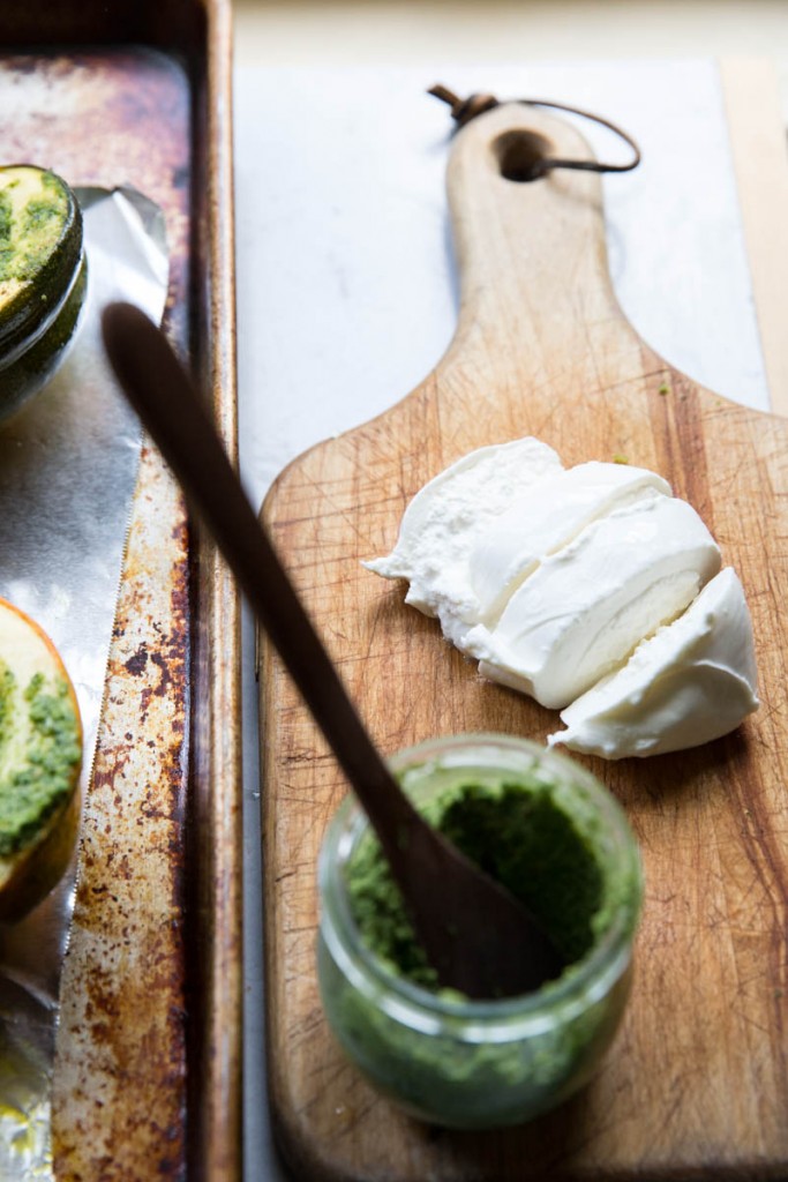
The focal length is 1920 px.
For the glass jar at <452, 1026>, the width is 6.8 centimeters.
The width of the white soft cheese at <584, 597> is 6.6 centimeters.
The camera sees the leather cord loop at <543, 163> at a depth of 62.8 centimeters.
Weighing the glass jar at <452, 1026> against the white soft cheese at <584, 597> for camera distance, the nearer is the glass jar.
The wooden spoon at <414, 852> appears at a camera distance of 42.6 centimeters.
